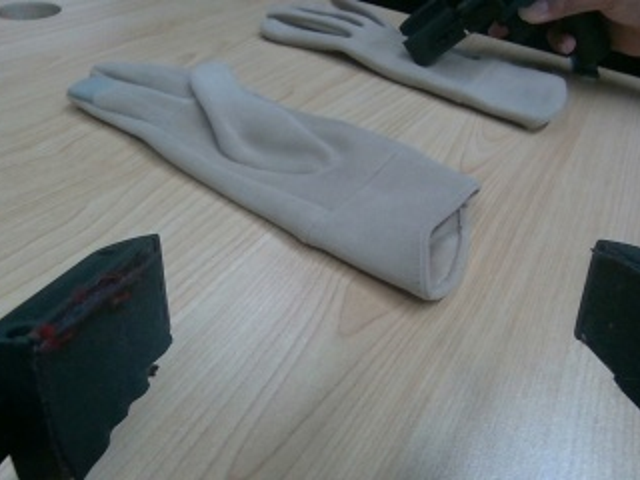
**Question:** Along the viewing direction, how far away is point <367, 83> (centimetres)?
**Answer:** 31.3

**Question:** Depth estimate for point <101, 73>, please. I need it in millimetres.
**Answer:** 269

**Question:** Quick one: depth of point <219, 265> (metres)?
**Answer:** 0.177

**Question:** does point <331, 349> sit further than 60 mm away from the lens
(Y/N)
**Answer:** Y.

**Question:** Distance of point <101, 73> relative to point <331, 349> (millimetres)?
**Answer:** 230

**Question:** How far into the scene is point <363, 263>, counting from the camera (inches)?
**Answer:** 7.0

